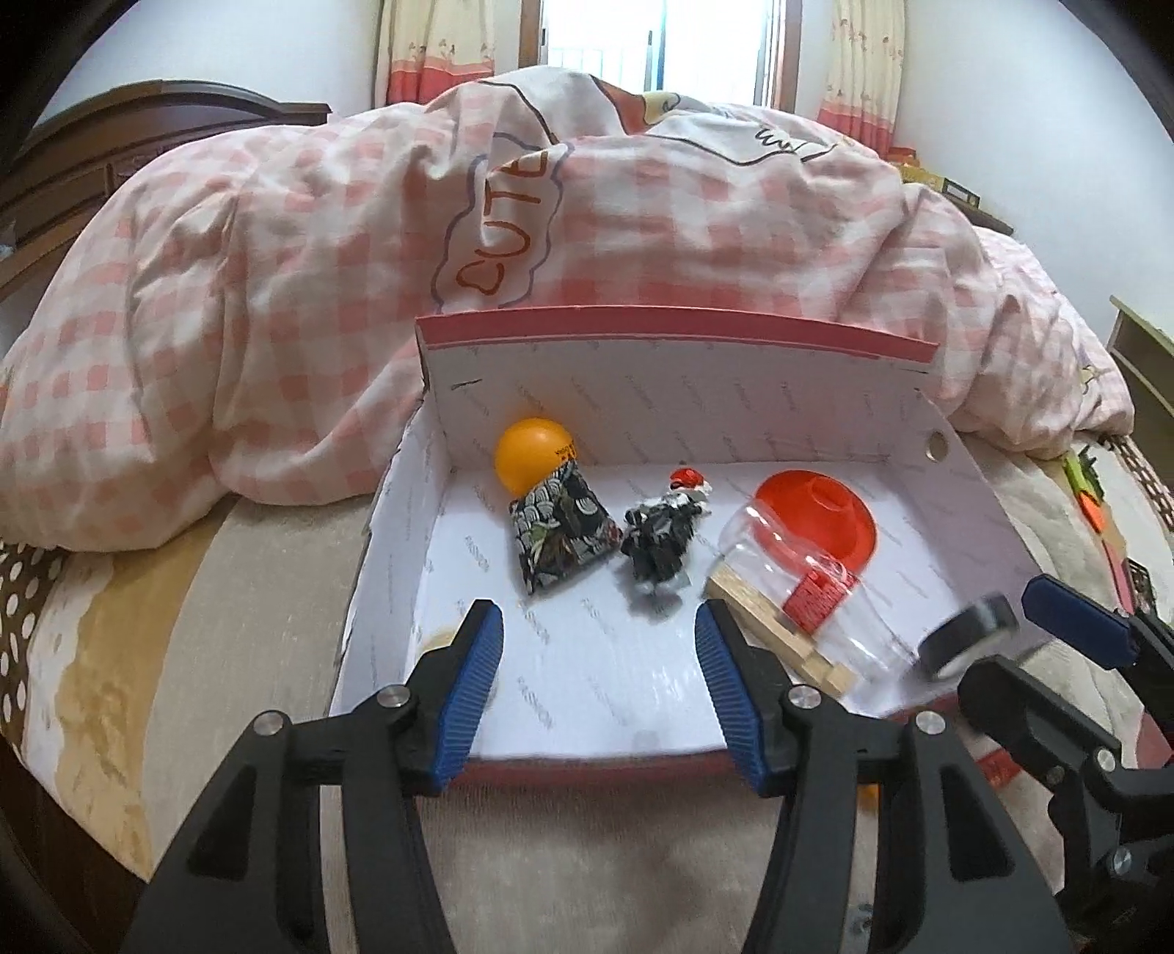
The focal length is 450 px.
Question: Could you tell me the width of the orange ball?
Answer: ~35 mm

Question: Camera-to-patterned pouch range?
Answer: ~164 mm

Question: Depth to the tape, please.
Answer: ~106 mm

